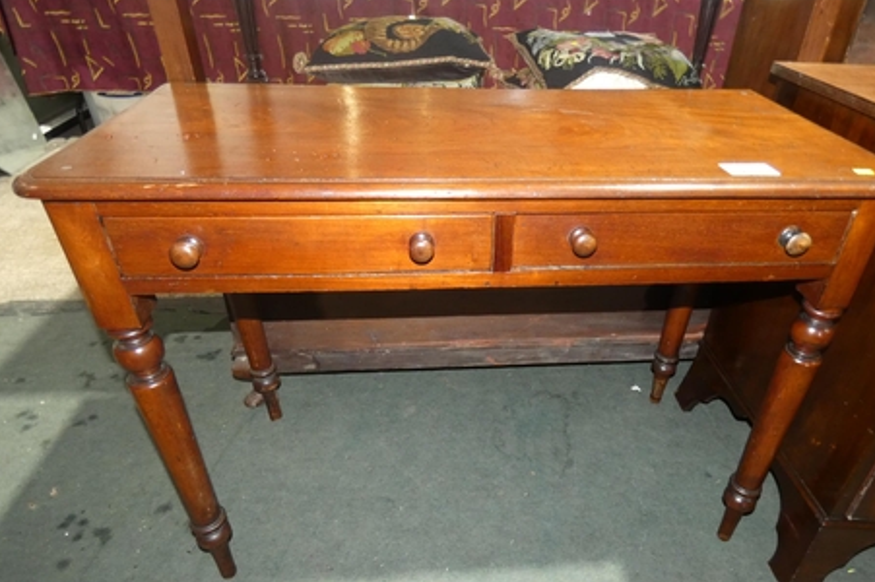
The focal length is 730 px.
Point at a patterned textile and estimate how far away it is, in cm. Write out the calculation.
Position in the image: (602, 59)
Edges: (517, 49), (693, 66)
Span in pixels = sqrt((693 - 517)**2 + (66 - 49)**2) = 177 px
Actual span ~ 36.4 cm
Depth = focal length * actual span / span in pixels = 730 * 36.4 / 177 = 150.1 cm
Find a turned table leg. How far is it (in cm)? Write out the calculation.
Position in the image: (175, 439)
Edges: (130, 330), (229, 577)
Span in pixels = sqrt((229 - 130)**2 + (577 - 330)**2) = 266 px
Actual span ~ 35.3 cm
Depth = focal length * actual span / span in pixels = 730 * 35.3 / 266 = 96.9 cm
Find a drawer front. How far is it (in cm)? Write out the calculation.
Position in the image: (299, 247)
Edges: (113, 247), (489, 243)
Span in pixels = sqrt((489 - 113)**2 + (247 - 243)**2) = 376 px
Actual span ~ 43.7 cm
Depth = focal length * actual span / span in pixels = 730 * 43.7 / 376 = 84.8 cm
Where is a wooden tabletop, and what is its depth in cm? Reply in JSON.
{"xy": [458, 146], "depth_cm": 91.7}
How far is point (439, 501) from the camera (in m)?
1.318
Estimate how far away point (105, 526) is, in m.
1.252
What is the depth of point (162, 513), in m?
1.280
